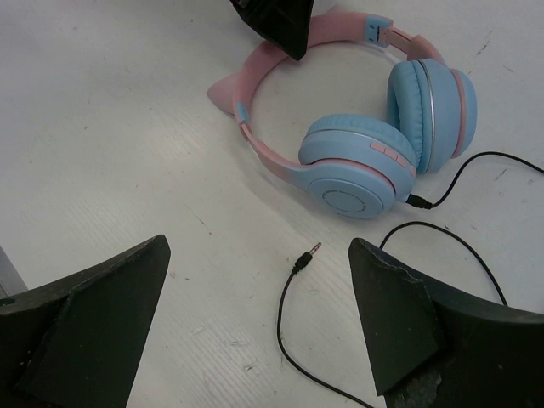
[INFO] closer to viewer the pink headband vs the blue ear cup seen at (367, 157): The blue ear cup
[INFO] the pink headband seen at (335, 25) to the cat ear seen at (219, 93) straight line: 0.13 m
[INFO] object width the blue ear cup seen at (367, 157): 0.08 m
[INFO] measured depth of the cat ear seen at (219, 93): 0.34 m
